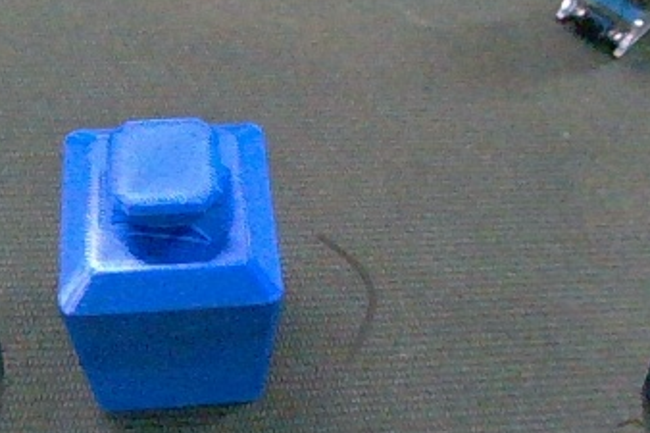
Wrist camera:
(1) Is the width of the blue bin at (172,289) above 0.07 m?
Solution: no
